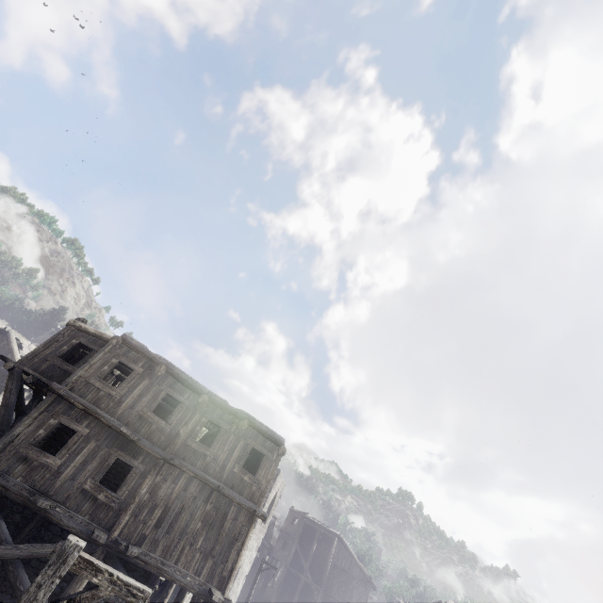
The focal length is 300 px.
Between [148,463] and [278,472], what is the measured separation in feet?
68.9

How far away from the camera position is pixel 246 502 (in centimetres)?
1248

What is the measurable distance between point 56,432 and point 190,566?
10.2 meters

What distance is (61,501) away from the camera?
32.5ft

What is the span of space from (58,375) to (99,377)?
287 centimetres

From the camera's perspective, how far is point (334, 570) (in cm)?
3772

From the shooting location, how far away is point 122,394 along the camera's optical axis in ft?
39.5

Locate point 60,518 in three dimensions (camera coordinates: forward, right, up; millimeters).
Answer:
(9688, -7735, -6978)

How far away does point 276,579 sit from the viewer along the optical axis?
43219 mm

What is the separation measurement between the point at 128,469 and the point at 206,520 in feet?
25.2

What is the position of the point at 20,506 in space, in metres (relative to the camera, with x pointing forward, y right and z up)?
(10.88, -10.15, -7.40)

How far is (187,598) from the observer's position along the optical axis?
806 inches

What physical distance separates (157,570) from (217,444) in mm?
4250

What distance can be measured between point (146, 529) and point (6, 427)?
6.80 metres

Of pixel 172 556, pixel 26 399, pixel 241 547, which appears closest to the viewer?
pixel 172 556

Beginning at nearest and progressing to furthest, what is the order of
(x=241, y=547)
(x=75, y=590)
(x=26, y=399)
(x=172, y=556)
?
1. (x=75, y=590)
2. (x=172, y=556)
3. (x=241, y=547)
4. (x=26, y=399)

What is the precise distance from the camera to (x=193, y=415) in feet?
42.6

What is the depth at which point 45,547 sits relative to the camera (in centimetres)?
931

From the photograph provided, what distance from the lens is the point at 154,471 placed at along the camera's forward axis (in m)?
11.5

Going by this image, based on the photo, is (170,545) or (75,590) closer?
(75,590)

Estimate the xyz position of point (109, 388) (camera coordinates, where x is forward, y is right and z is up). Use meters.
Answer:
(11.85, -7.54, -3.43)

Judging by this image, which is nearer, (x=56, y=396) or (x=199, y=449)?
(x=56, y=396)
